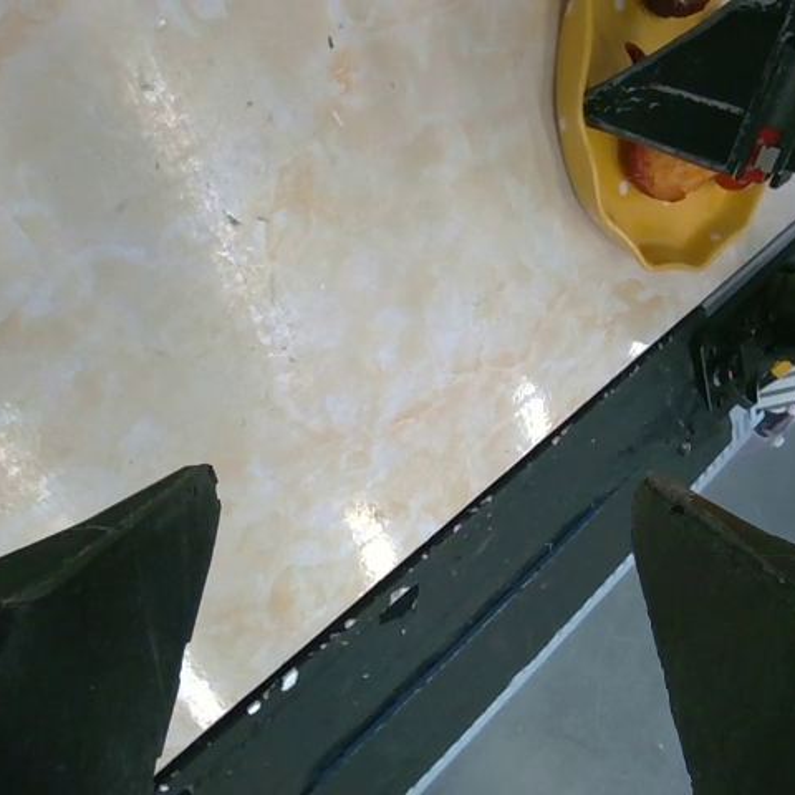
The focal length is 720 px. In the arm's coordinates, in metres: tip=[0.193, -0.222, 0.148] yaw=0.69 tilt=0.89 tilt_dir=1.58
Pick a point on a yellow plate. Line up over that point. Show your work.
Yellow plate: pixel (676, 236)
Where the gripper would land: (179, 384)
Gap right in the picture: about 0.291 m
Gap up in the picture: about 0.052 m
Picture right, in the arm's axes = (cos(yaw), sin(yaw)) = (cos(0.69), sin(0.69)) = (0.771, 0.637)
Picture up, in the arm's axes = (-sin(yaw), cos(yaw)) = (-0.637, 0.771)
Move = gap right * picture right + gap up * picture up = 0.291 * (0.771, 0.637) + 0.052 * (-0.637, 0.771) = (0.191, 0.225) m
Target = tip + move = (0.193, -0.222) + (0.191, 0.225) = (0.384, 0.003) m
Length of the move = sqrt(0.191^2 + 0.225^2) = 0.295 m
Lined up before the move (within 0.02 m)? 0.295 >= 0.02, so no
